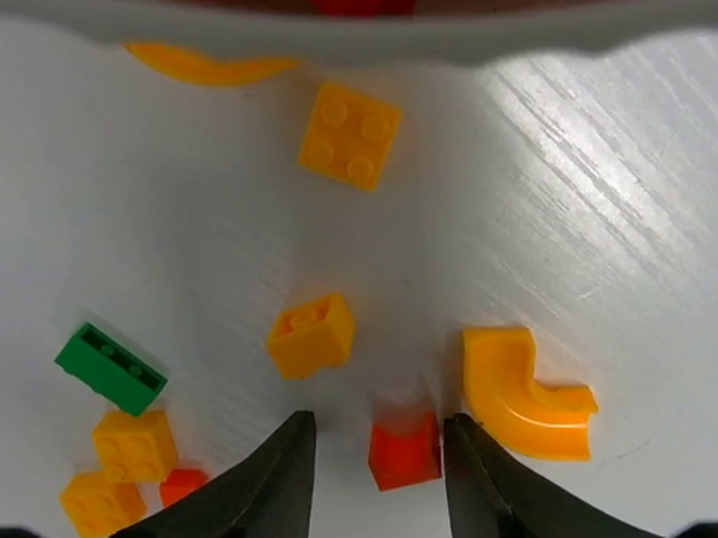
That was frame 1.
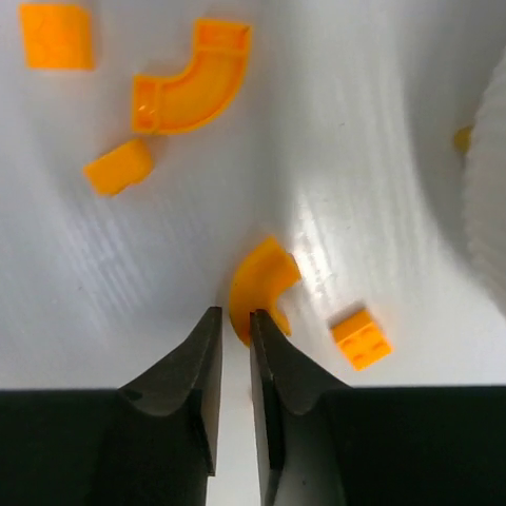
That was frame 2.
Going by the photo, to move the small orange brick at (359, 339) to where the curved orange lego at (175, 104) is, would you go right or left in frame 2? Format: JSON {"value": "left"}
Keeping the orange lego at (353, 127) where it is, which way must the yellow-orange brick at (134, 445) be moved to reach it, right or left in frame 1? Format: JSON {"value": "right"}
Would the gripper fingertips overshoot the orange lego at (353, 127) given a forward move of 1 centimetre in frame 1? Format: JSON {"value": false}
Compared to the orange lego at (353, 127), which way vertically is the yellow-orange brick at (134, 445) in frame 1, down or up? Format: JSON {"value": "down"}
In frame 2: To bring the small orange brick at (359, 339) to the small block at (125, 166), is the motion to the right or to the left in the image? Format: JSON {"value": "left"}
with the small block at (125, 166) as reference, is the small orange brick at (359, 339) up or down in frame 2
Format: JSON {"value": "down"}
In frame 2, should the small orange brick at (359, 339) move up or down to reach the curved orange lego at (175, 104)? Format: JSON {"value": "up"}
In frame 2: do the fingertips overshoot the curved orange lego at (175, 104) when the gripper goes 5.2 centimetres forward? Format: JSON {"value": true}
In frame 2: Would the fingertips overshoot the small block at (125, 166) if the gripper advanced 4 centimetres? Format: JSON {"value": true}
